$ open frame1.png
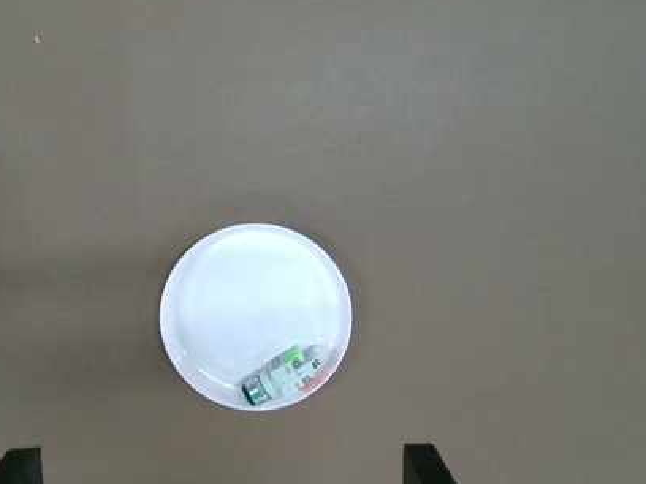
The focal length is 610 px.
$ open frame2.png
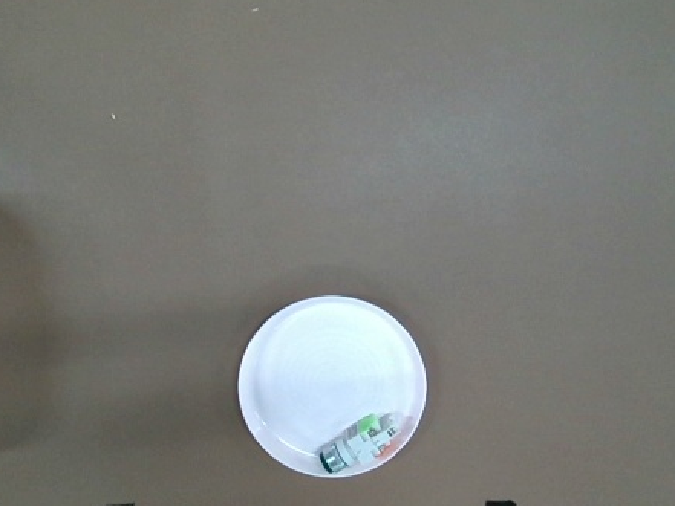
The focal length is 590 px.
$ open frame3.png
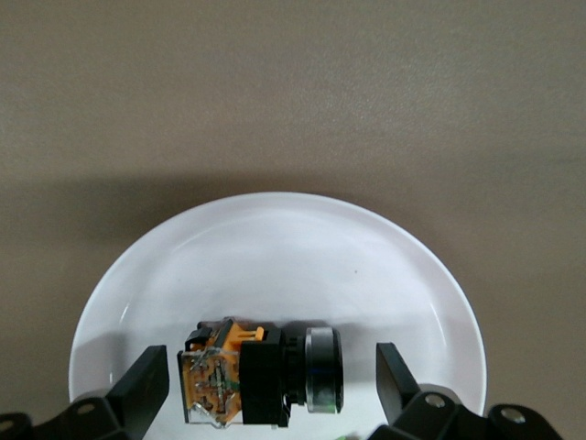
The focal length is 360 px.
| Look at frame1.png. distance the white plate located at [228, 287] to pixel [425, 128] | 24.2 cm. |
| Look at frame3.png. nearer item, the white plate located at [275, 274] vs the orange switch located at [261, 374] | The orange switch. |
